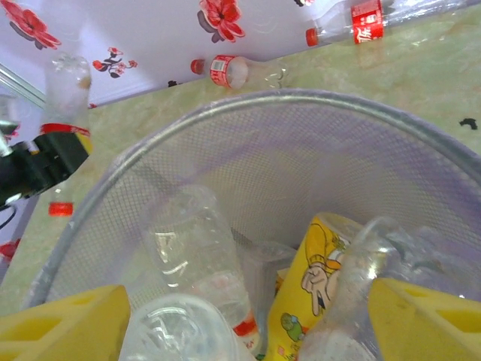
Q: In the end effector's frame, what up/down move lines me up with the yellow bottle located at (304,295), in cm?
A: 12 centimetres down
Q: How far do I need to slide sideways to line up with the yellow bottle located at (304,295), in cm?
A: 5 centimetres right
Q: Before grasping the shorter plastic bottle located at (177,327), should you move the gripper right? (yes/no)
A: No
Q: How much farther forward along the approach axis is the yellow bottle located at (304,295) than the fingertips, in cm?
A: 11 centimetres
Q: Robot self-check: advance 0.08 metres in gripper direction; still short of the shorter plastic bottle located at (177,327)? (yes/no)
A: No
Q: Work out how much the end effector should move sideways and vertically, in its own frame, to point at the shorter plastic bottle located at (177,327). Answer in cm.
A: 4 centimetres left, 6 centimetres down
